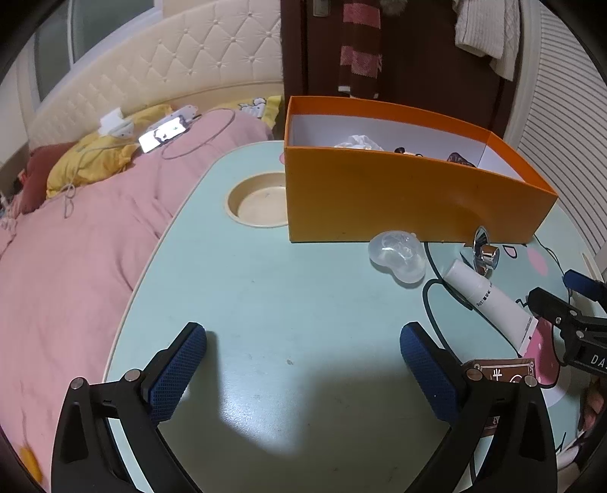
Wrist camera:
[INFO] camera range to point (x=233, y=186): 7.7 inches.
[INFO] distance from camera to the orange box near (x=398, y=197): 4.9 inches.
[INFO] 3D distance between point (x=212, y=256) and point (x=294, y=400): 4.0 inches.
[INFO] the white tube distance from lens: 4.2 inches.
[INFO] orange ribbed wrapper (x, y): No orange ribbed wrapper in view.
